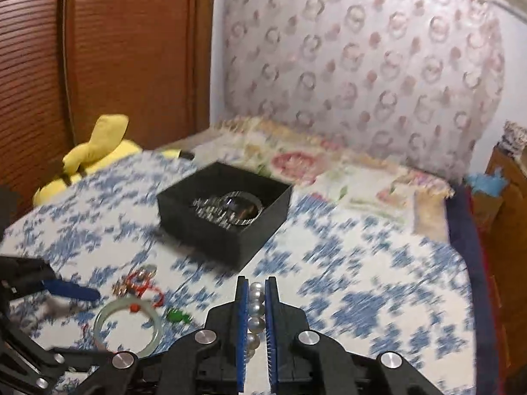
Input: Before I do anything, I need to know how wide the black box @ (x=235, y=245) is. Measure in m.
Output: approximately 0.156 meters
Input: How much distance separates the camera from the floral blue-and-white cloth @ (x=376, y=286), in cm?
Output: approximately 28.4 centimeters
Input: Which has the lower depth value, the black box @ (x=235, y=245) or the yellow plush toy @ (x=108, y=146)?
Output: the black box
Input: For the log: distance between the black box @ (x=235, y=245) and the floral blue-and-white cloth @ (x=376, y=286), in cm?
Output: approximately 17.2 centimeters
